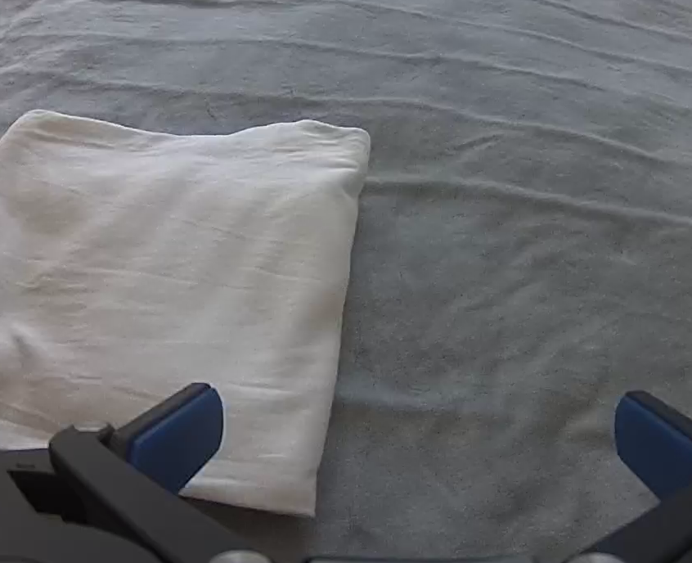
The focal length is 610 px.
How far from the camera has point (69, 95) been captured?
1.081 ft

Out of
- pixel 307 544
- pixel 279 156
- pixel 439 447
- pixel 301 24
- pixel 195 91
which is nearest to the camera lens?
pixel 307 544

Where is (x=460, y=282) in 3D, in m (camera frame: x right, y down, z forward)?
(0.049, 0.001, 0.260)

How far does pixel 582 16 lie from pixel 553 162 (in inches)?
7.81

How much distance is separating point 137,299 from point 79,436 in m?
0.146

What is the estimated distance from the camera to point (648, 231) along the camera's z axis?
284mm

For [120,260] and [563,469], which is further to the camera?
[120,260]

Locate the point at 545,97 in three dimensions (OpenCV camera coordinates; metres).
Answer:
(0.121, -0.113, 0.347)

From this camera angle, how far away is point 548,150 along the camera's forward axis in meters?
0.316

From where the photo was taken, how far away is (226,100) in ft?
1.085

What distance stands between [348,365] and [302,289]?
0.113 ft

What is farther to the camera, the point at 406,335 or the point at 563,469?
the point at 406,335

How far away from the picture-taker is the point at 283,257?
0.788 ft

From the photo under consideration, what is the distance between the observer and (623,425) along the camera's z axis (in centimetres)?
12.1

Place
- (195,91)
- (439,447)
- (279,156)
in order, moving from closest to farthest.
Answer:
(439,447) < (279,156) < (195,91)

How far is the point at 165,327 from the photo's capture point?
0.219m

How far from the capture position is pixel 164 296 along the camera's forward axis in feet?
0.744

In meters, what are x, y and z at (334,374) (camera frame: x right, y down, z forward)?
(-0.005, 0.034, 0.222)

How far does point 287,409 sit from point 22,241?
5.37 inches

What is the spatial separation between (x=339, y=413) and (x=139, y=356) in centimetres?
7.6

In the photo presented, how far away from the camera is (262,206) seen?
10.03 inches

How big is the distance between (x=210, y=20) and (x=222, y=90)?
89mm

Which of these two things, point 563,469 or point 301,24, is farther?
point 301,24
